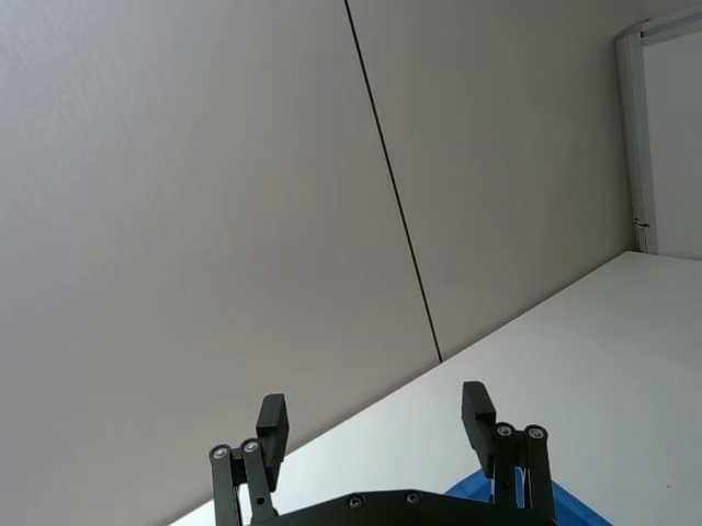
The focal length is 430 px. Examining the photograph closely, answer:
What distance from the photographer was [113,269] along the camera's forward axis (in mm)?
412

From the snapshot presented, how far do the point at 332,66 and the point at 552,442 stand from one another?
0.457 m

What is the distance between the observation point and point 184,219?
435 millimetres

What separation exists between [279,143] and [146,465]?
14.44 inches

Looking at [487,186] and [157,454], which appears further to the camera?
[487,186]

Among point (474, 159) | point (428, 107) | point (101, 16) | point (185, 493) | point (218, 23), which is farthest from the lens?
point (474, 159)

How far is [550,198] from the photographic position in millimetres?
654

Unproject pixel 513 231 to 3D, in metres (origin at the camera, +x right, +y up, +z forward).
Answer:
(0.237, 0.037, 0.634)

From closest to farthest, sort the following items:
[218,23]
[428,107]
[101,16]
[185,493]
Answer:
1. [101,16]
2. [218,23]
3. [185,493]
4. [428,107]

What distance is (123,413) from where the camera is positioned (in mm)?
428

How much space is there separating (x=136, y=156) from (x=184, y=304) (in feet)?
0.501

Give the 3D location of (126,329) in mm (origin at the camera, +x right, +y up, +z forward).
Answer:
(-222, -72, 422)

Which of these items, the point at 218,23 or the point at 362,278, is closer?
the point at 218,23

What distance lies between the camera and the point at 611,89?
2.207 ft

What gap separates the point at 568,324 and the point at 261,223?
0.439 meters

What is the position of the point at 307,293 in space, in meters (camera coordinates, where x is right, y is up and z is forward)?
(-0.052, -0.043, 0.505)

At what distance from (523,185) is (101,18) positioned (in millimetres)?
545

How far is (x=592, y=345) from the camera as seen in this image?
21.30 inches

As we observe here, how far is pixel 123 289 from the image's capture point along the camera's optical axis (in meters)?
0.418

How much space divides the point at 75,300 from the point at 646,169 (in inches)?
31.03

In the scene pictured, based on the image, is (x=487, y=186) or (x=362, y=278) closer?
(x=362, y=278)

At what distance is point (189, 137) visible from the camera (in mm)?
428

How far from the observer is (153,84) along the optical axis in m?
0.408
